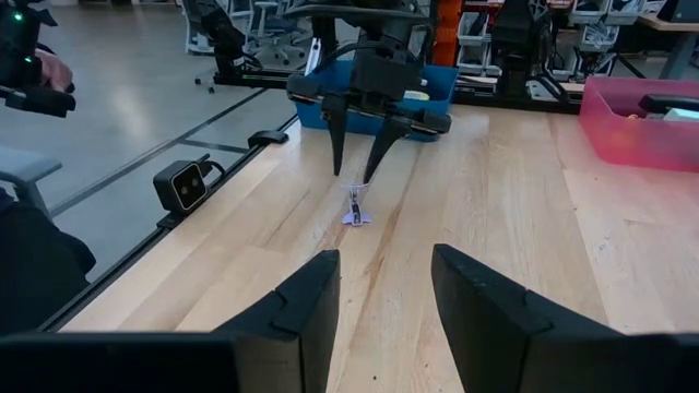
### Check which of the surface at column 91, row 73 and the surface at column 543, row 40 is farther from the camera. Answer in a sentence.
The surface at column 91, row 73 is more distant.

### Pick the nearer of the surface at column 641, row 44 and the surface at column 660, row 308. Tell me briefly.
Closer: the surface at column 660, row 308

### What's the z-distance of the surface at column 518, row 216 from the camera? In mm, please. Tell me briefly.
Roughly 392 mm from the viewpoint.

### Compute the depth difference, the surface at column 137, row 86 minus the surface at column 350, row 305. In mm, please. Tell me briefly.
3206 mm more distance.

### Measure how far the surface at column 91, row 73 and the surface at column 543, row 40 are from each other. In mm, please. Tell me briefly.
approx 4633 mm

